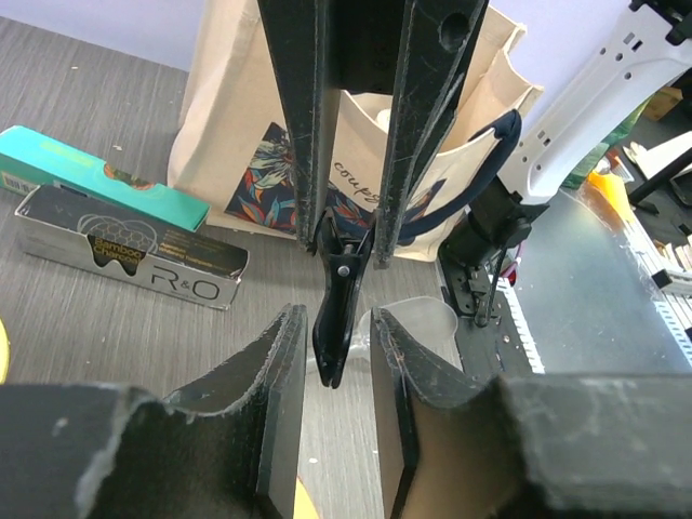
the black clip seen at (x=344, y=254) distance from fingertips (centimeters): 2.3
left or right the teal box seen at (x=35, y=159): left
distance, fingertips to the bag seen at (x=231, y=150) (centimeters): 29.1
